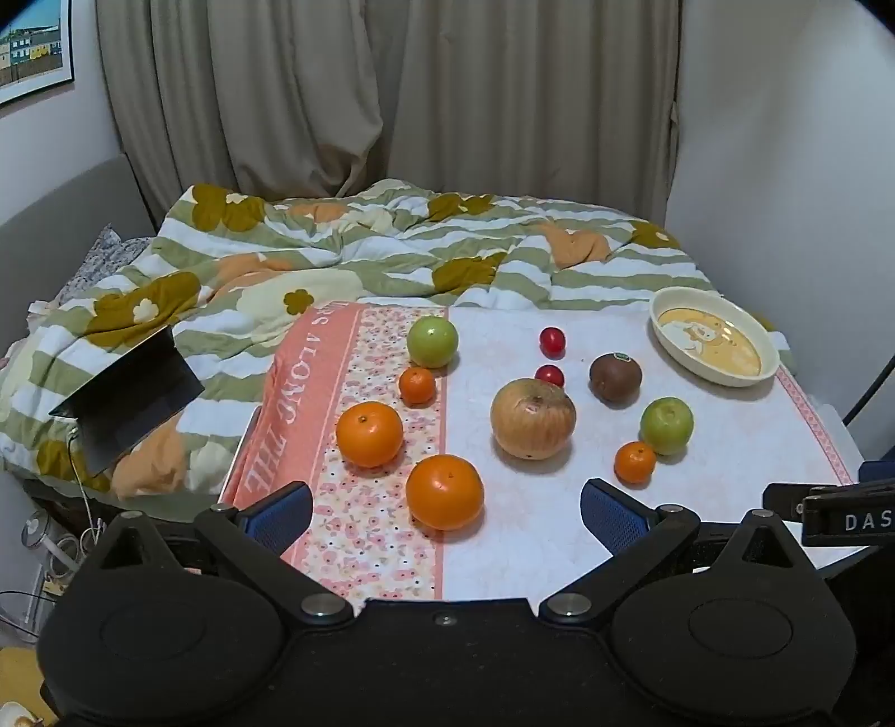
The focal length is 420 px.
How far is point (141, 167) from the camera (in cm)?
113.9
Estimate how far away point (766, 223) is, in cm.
84.9
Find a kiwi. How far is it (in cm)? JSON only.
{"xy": [616, 377], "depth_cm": 39.5}
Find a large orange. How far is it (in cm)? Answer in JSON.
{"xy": [446, 493], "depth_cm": 29.2}
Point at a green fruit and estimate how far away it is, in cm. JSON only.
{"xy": [433, 339], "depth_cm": 42.6}
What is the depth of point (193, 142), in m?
1.160
